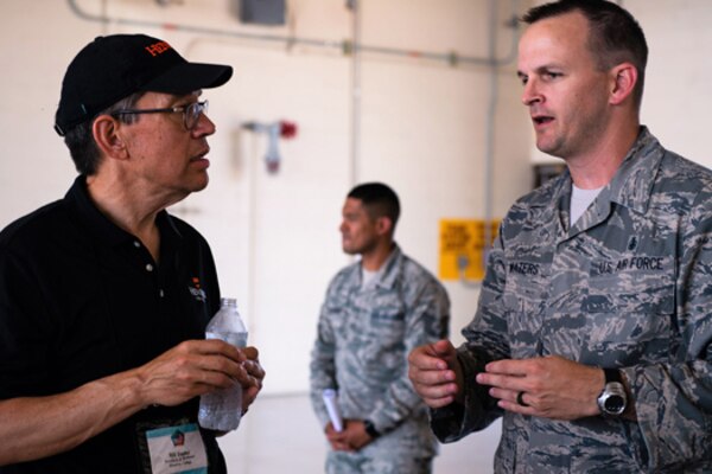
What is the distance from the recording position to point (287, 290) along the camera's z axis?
7750 millimetres

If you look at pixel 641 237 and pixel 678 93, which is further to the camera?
pixel 678 93

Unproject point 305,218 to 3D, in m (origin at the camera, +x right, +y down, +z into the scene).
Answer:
(-0.44, -0.16, 7.82)

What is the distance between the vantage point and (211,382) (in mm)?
1727

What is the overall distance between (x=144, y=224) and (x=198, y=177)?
16 cm

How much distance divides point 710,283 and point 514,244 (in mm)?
529

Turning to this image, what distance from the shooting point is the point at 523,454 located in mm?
2066

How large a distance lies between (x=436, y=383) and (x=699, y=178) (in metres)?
0.73

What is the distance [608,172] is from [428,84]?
21.3 ft

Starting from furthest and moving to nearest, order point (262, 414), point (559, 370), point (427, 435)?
point (262, 414)
point (427, 435)
point (559, 370)

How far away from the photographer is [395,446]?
3.70 m

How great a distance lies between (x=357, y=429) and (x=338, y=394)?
0.28m

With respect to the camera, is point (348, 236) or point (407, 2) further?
point (407, 2)

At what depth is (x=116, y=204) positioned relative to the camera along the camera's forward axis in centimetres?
196

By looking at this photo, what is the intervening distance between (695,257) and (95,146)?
4.26ft

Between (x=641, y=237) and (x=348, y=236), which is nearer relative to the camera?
(x=641, y=237)

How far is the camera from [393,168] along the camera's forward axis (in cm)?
824

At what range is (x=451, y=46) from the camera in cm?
856

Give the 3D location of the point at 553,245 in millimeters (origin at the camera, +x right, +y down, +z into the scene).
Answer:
(464, 21, 2090)

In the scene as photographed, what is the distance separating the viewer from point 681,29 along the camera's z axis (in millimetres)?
5727

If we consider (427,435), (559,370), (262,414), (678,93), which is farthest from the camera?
(262,414)

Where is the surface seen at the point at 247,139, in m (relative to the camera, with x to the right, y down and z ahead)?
(-0.91, -0.82, 7.47)

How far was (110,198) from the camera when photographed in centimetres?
196
